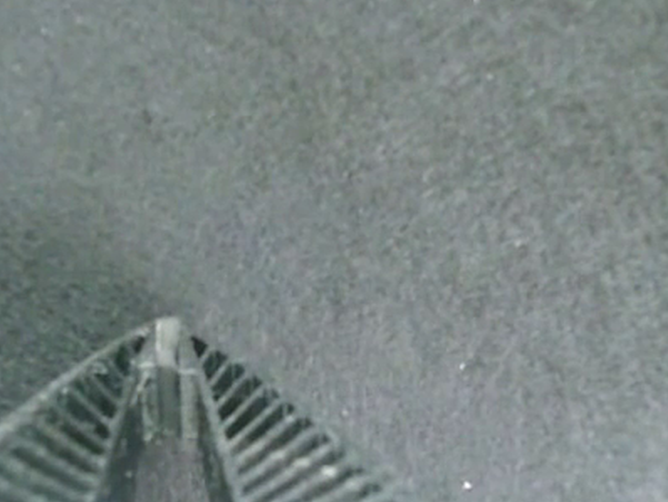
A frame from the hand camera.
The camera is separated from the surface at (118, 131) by 15 cm.
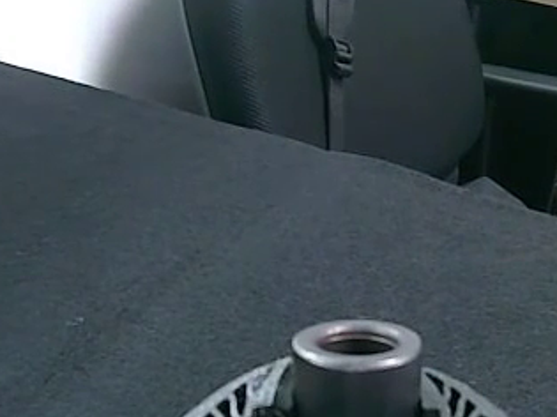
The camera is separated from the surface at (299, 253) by 38 cm.
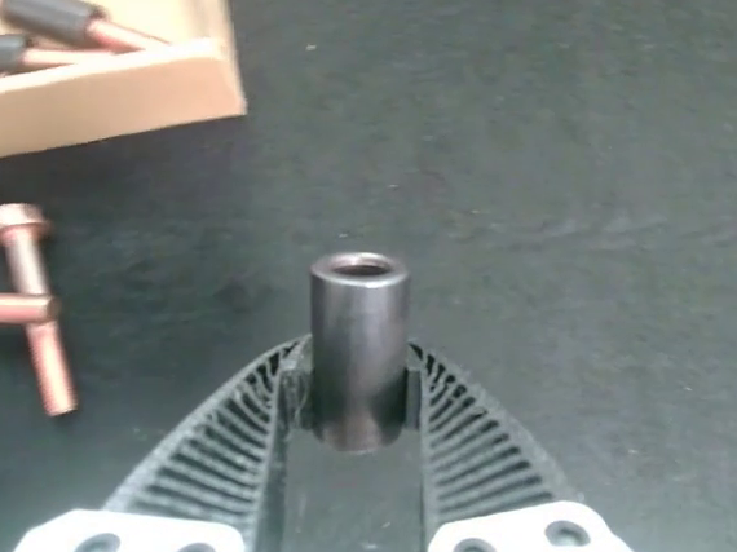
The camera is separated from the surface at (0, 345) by 22 cm.
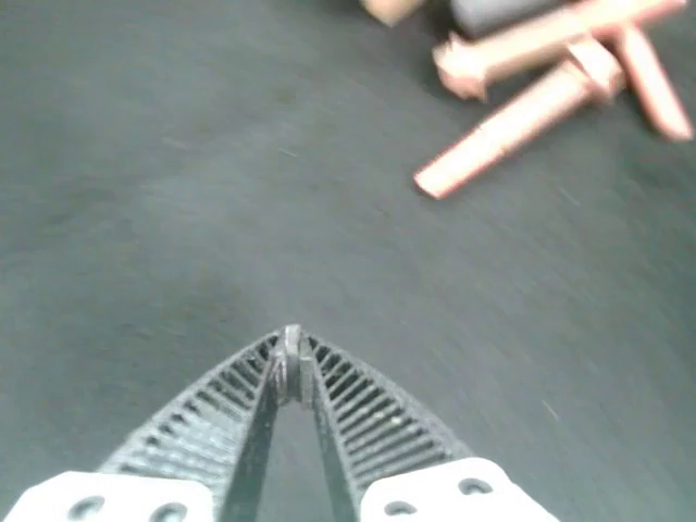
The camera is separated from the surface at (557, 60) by 18 cm.
